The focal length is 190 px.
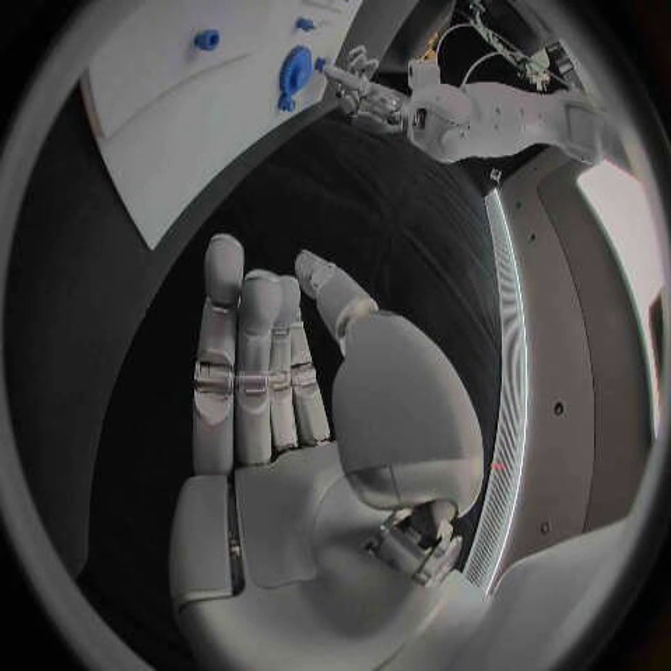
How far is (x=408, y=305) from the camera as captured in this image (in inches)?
33.57

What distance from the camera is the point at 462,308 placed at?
1.051m

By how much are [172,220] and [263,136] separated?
0.564 ft

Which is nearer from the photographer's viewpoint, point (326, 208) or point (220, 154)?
point (220, 154)

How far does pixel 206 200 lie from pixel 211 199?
0.012 metres

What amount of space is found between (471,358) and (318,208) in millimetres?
1147

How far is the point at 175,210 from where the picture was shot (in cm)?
14.5

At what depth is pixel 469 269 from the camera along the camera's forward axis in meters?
1.208

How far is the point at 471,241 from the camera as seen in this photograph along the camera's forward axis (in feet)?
4.435

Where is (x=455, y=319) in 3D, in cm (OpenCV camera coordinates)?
(75.8, -7.6, 99.5)

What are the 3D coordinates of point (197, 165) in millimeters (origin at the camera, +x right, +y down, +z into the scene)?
(-140, -144, 139)

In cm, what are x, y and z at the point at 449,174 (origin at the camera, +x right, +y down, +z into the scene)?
(129.5, -140.0, 151.4)

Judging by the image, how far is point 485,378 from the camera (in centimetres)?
105.8

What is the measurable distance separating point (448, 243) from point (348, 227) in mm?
839

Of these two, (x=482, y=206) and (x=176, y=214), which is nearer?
(x=176, y=214)

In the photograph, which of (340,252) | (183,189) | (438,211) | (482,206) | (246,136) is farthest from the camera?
(482,206)

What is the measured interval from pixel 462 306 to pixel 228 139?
1.338 m

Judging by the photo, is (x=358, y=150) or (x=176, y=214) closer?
(x=176, y=214)

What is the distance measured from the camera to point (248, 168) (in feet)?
0.785

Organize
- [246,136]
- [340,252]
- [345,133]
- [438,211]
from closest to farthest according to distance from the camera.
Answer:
[246,136]
[340,252]
[345,133]
[438,211]

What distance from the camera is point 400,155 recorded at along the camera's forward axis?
1151 mm

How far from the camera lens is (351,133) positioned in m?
0.982

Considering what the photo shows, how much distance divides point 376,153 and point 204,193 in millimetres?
1292
